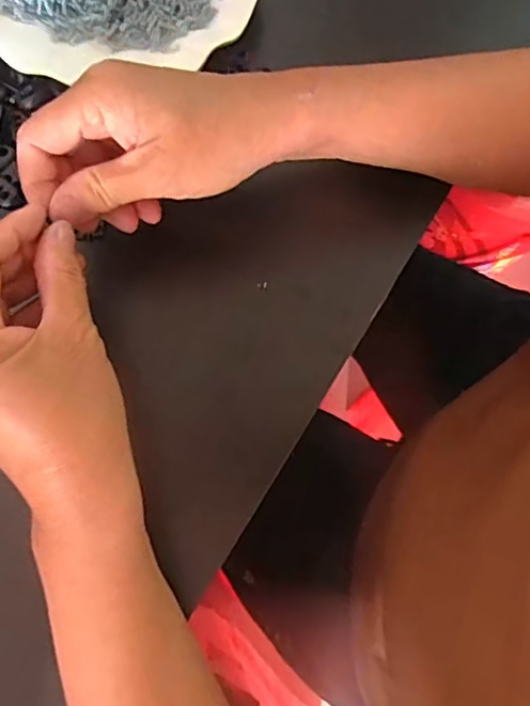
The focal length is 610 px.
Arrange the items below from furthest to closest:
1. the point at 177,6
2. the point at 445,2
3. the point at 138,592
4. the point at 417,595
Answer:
the point at 445,2, the point at 177,6, the point at 417,595, the point at 138,592

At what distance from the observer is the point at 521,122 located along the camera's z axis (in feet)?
0.98

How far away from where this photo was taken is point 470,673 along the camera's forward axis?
0.838 feet

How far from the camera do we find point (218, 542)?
1.229ft

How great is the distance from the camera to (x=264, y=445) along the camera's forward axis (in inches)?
15.85

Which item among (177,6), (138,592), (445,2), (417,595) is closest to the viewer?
(138,592)

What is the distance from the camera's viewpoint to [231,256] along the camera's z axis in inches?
15.48

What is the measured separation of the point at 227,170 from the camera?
270mm

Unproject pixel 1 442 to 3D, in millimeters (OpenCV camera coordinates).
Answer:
(-105, 36, 242)

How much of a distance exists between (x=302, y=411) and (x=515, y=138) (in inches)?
8.02

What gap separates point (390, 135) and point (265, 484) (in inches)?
8.79

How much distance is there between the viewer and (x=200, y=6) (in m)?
0.35

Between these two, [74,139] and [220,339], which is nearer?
[74,139]

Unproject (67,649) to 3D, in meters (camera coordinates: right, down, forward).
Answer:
(-0.077, 0.115, 0.245)

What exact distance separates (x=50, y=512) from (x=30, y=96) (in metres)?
0.23

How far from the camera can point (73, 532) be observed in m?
0.24

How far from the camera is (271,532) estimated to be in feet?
1.74

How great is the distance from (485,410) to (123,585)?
25.9 cm

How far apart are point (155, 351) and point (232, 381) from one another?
5.4cm

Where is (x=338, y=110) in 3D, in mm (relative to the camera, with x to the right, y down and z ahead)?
(33, -109, 269)

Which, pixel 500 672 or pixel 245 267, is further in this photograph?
pixel 245 267

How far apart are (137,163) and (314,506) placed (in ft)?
1.20
